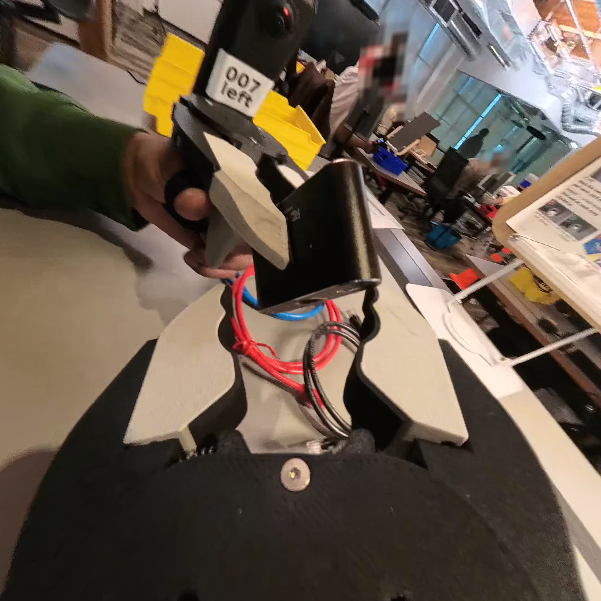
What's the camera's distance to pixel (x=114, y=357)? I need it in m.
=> 0.187m.
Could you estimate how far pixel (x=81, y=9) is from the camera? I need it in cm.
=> 40.3cm.
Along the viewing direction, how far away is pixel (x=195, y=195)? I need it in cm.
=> 13.3cm.
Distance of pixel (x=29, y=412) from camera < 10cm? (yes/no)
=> No.
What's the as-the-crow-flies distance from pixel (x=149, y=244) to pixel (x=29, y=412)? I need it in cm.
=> 17.4cm.
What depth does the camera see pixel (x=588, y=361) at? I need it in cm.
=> 114.5cm.
